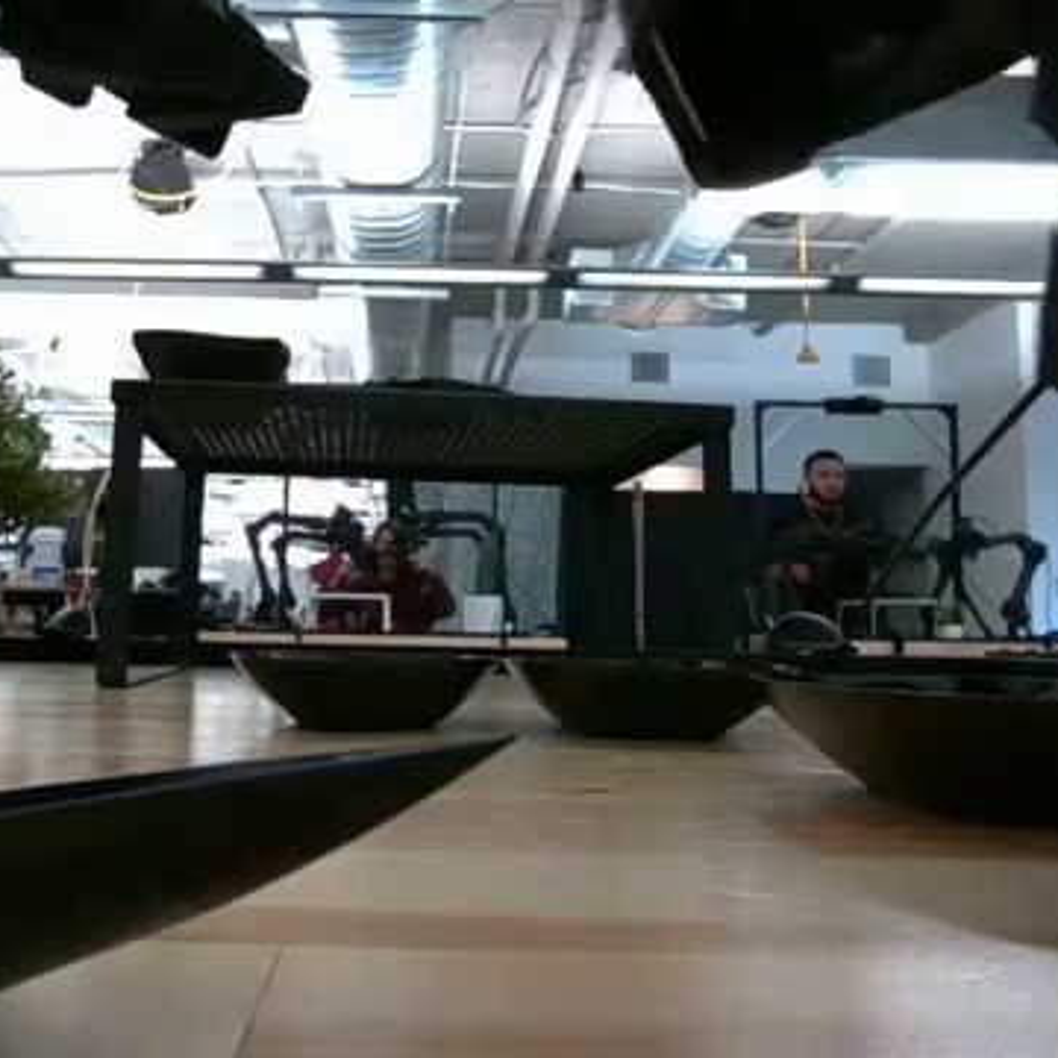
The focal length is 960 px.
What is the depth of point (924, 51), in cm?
12.1
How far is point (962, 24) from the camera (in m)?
0.118
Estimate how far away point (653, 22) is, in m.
0.105
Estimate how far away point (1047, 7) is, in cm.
11.7
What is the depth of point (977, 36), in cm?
12.0
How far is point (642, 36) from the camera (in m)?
0.107
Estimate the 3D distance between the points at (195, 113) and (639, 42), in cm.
26.1
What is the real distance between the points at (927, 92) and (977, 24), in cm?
1.1
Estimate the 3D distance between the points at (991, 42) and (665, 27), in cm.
4.6
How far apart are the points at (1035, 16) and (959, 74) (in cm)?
1.0
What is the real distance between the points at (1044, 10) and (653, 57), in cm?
4.9
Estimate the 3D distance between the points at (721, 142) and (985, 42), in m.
0.033
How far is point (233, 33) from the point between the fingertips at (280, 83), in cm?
2.1
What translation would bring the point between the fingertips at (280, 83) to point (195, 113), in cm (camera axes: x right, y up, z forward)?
-3.3, 0.2, 2.7
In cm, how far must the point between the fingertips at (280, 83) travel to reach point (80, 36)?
6.3
